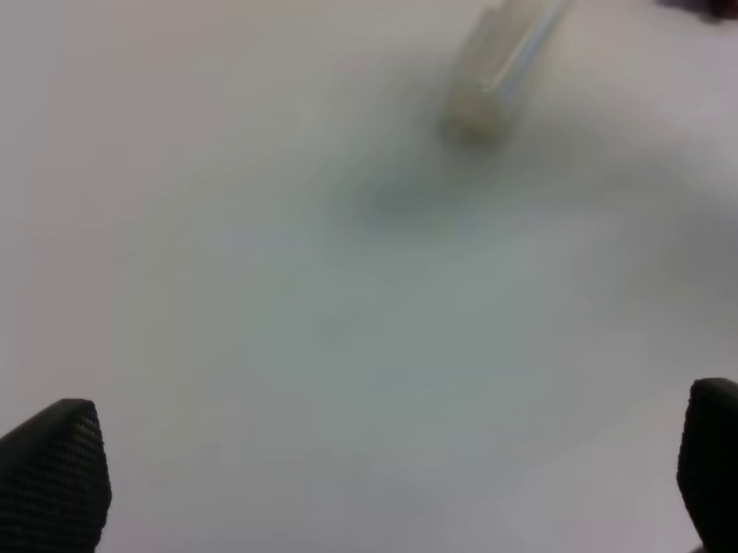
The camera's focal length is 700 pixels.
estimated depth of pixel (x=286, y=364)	15.5 inches
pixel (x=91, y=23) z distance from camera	21.6 inches
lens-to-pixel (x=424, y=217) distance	17.9 inches
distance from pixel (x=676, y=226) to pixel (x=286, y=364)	10.4 inches
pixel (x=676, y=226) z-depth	18.0 inches
